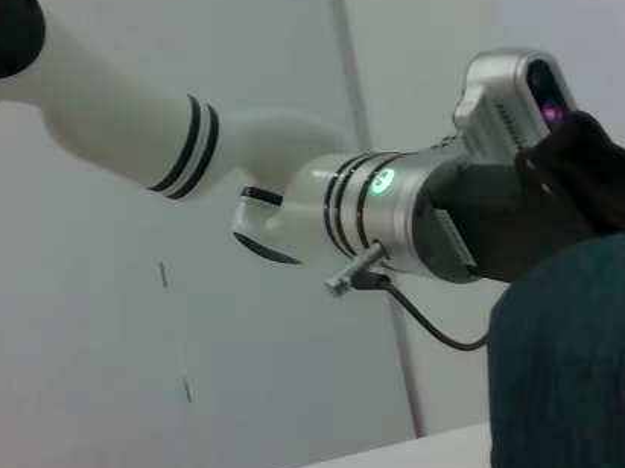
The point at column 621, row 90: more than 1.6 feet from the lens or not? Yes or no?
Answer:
yes
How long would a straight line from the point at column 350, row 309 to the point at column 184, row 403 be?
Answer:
1.0 feet
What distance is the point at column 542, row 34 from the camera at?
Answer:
3.2 feet
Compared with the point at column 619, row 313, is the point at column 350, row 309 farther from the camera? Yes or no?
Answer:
yes
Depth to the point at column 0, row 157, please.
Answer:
4.5 feet
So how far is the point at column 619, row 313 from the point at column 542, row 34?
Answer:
2.6 feet
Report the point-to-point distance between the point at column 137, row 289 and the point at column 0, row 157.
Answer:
0.9 feet
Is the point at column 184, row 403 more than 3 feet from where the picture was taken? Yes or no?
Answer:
yes
